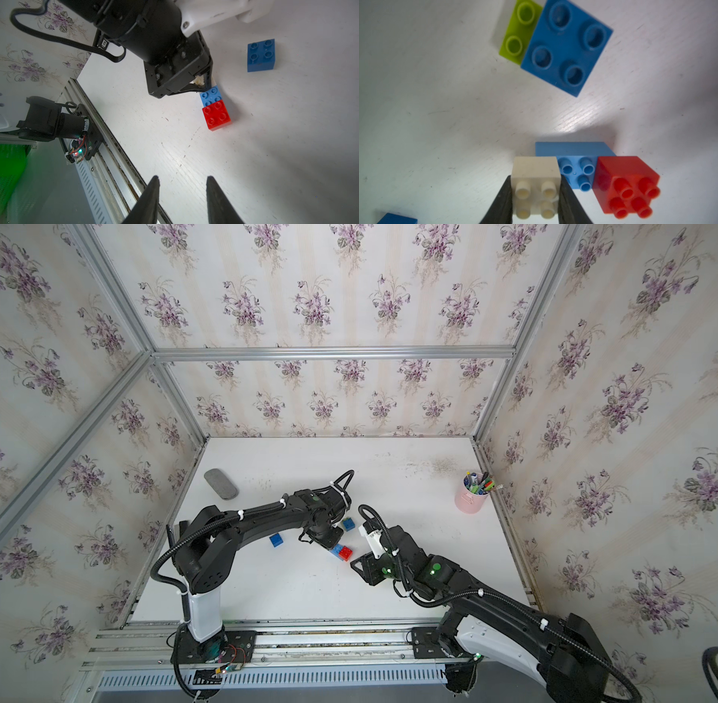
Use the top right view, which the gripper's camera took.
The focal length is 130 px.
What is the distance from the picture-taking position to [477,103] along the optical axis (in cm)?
9.5

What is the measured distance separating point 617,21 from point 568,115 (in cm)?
6.5

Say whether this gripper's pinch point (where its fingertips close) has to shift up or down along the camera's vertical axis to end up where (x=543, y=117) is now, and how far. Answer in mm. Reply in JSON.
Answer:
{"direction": "up", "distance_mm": 45}

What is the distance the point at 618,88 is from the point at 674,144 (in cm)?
7.6

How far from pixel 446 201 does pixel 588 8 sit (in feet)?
0.642

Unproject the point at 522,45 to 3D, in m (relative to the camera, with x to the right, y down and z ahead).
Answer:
(-0.008, -0.034, 0.070)

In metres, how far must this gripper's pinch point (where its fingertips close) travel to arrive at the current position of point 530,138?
0.031

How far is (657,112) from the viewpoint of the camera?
100 mm

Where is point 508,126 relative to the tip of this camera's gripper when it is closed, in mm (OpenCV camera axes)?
(-23, -38, 7)

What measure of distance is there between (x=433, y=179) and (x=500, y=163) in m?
0.066

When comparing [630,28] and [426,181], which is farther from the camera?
[426,181]

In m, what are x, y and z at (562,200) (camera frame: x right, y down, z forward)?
(0.015, 0.050, 0.074)

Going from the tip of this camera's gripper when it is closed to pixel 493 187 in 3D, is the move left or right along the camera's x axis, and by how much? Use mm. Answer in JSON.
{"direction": "left", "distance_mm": 42}

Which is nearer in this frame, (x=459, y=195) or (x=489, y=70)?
(x=489, y=70)

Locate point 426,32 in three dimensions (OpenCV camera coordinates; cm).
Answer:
(-7.1, -4.7, 8.0)

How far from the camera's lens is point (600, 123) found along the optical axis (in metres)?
0.102

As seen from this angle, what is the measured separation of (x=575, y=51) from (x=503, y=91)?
54mm

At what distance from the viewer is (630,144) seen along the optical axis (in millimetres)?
109

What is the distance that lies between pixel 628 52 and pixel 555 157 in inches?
3.32

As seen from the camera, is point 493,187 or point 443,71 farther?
point 493,187

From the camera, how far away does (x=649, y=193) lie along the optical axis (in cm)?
8.5

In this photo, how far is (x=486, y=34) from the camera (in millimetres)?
81

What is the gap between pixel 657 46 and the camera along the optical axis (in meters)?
0.084

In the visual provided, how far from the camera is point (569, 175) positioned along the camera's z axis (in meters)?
0.099

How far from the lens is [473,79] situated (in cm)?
9.0
